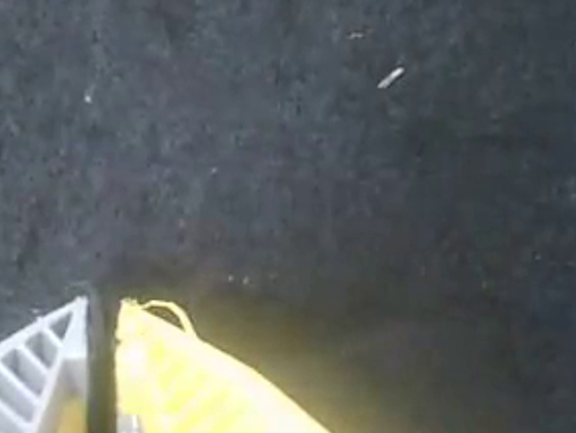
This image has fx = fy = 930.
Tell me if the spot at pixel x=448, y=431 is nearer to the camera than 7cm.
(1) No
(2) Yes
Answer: (1) No
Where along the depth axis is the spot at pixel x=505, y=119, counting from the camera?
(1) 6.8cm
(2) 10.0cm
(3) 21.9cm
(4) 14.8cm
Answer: (4) 14.8cm
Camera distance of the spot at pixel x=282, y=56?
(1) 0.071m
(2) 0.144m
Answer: (2) 0.144m
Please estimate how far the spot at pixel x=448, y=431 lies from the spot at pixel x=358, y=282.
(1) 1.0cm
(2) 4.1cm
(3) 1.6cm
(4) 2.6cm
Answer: (4) 2.6cm
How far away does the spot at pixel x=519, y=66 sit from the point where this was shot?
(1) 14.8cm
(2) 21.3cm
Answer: (1) 14.8cm
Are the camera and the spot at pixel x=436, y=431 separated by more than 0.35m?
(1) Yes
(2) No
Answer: (2) No
